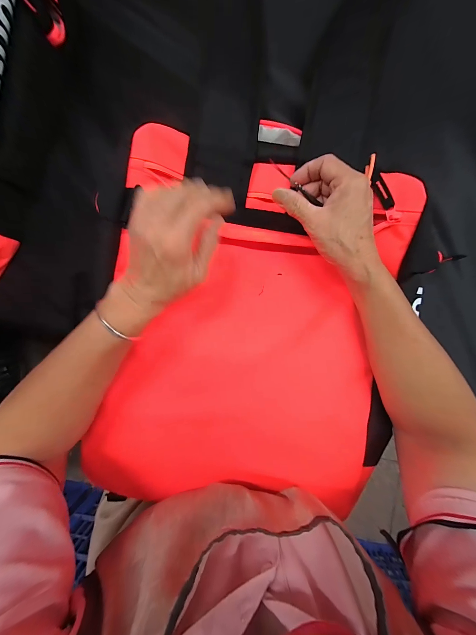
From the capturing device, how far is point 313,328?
282mm

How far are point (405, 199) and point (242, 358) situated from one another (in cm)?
25.6

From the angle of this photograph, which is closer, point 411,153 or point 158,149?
point 158,149

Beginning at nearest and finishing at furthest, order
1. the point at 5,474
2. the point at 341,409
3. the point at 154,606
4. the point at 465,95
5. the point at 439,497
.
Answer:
1. the point at 154,606
2. the point at 5,474
3. the point at 439,497
4. the point at 341,409
5. the point at 465,95

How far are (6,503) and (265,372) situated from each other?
0.246 meters

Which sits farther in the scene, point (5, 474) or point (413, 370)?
point (413, 370)

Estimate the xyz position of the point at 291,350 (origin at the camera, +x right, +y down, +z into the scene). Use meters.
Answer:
(0.067, 0.041, 0.285)

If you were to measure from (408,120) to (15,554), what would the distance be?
25.50 inches

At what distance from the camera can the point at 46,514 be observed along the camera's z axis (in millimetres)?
179

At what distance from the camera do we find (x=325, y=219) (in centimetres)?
23.1

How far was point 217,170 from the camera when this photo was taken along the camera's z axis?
0.285 m

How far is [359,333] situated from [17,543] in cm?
34.9

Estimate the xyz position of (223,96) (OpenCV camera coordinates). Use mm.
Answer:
(-17, -260, 270)

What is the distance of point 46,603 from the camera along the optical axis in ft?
0.456

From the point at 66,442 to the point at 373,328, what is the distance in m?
0.350

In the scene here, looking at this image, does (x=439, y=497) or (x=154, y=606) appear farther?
(x=439, y=497)

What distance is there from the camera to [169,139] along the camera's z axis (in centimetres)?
25.8

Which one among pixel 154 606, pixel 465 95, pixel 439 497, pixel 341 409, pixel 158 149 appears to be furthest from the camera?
pixel 465 95

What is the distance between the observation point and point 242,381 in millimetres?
286

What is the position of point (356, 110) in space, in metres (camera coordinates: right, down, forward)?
(0.132, -0.230, 0.254)

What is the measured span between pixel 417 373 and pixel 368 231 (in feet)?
0.515

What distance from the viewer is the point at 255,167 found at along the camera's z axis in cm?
29.7

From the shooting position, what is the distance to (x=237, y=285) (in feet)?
0.960
